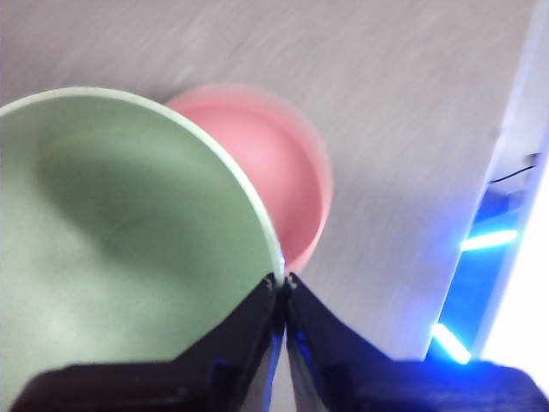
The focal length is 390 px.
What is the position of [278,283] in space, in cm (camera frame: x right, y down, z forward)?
(0.1, 2.4, 12.1)

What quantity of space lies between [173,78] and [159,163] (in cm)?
26.7

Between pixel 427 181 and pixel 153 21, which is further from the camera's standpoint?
pixel 153 21

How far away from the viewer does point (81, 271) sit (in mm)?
169

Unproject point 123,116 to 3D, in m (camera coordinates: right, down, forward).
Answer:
(-0.051, -0.031, 0.135)

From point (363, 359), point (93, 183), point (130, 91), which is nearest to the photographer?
point (363, 359)

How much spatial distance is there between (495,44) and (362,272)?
0.793ft

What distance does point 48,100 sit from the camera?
0.409 ft

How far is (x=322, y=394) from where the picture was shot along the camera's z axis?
74mm

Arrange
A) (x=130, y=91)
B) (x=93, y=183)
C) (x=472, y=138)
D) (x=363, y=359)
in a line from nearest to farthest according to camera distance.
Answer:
(x=363, y=359)
(x=93, y=183)
(x=472, y=138)
(x=130, y=91)

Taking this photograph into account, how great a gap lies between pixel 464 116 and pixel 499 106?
0.031 metres

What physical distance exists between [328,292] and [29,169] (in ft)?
0.874

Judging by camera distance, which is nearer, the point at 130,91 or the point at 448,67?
the point at 448,67

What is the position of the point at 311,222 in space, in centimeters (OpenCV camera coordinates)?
(2.8, 1.2, 30.1)

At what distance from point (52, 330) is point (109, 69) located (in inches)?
12.06

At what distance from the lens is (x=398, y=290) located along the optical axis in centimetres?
34.8

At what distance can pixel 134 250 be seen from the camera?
16.9cm

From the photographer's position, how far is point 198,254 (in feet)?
0.532

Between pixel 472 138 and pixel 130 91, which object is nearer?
pixel 472 138

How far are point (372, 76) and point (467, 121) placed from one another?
0.095m

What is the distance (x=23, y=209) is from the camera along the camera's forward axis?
0.155 m

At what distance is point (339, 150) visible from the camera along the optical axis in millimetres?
365

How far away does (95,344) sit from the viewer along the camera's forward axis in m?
0.165
